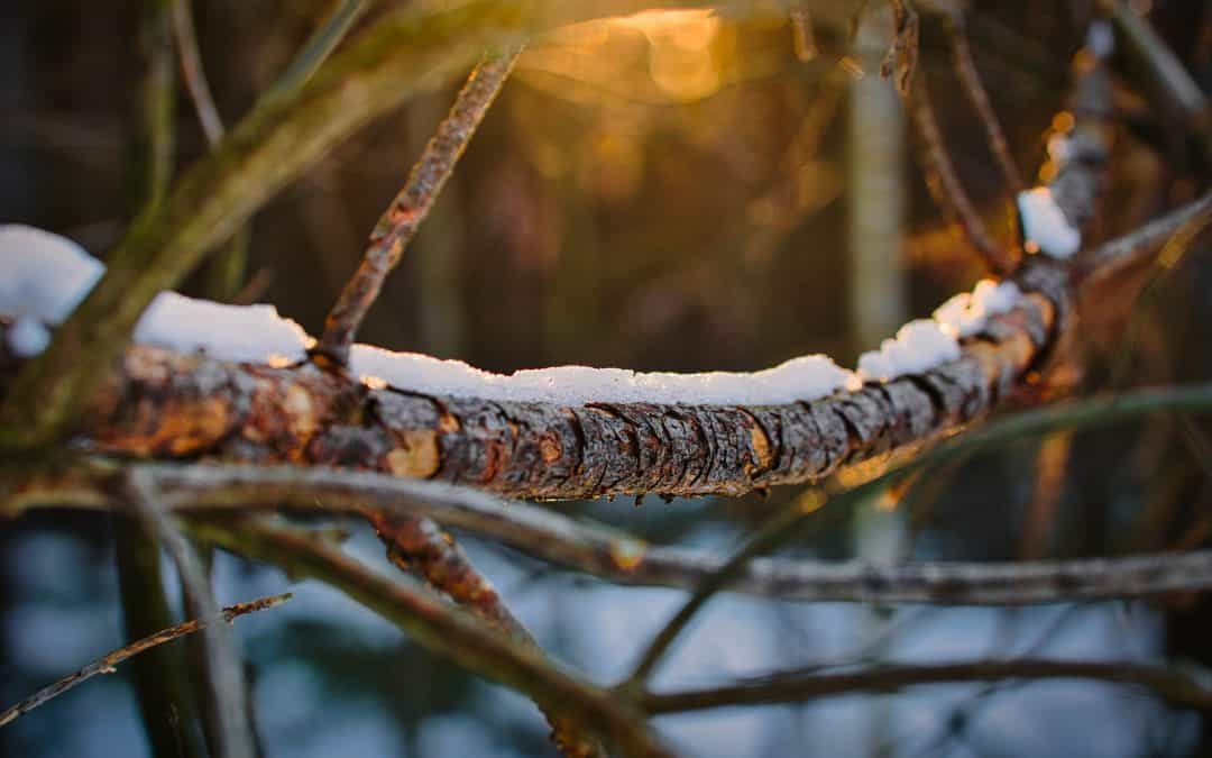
In reality, the bare twig at column 413, row 203 is 1.2 centimeters wide.
Measured from the camera, the bare twig at column 413, row 203 is 40.1 centimeters away.
